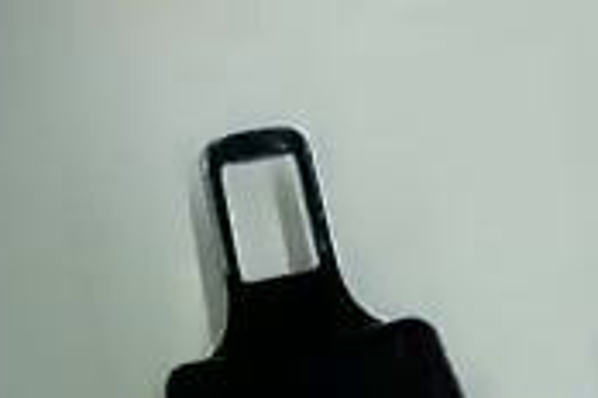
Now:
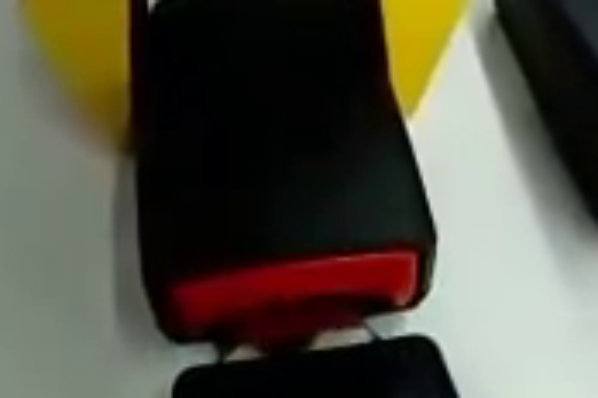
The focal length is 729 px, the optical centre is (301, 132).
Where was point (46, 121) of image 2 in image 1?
out of view
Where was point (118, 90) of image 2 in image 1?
out of view
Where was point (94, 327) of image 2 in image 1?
out of view
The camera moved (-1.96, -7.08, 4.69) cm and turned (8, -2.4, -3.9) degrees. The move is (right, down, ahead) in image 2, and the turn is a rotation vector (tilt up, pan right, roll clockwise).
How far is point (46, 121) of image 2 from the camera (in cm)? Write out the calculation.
Match in image 1: out of view, so can't triangulate
Depth by eye ≈ 17.0 cm
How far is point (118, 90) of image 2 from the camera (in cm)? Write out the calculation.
Match in image 1: out of view, so can't triangulate
Depth by eye ≈ 14.1 cm
